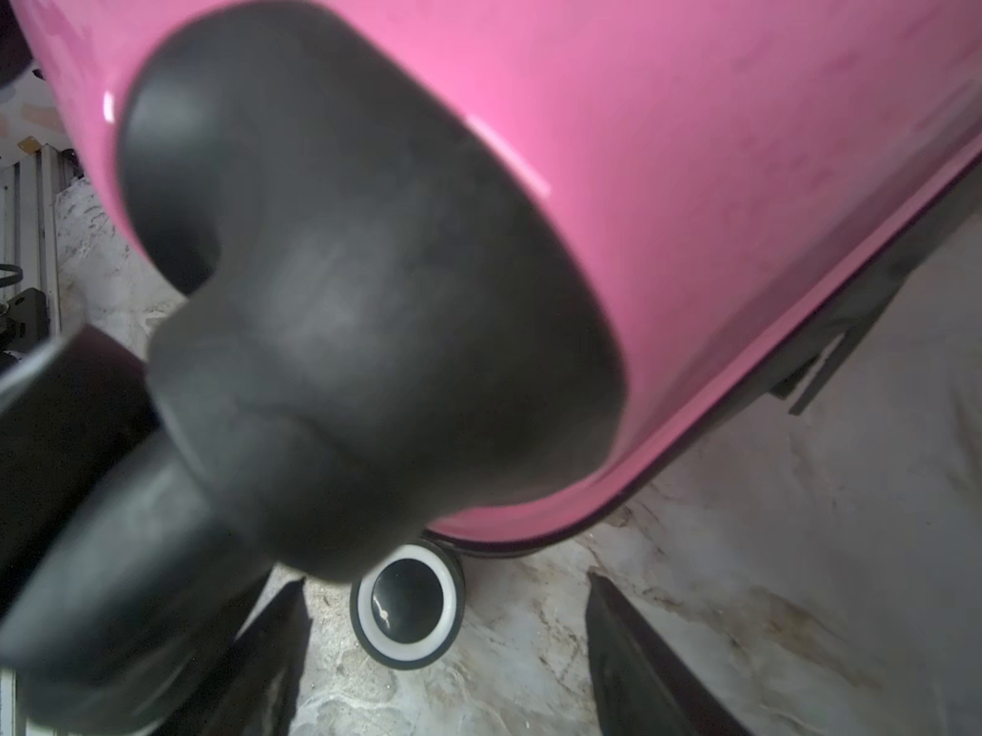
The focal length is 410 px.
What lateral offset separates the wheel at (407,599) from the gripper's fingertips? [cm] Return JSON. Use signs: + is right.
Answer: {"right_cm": -2}
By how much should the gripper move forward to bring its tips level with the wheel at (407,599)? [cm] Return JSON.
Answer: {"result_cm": 6}
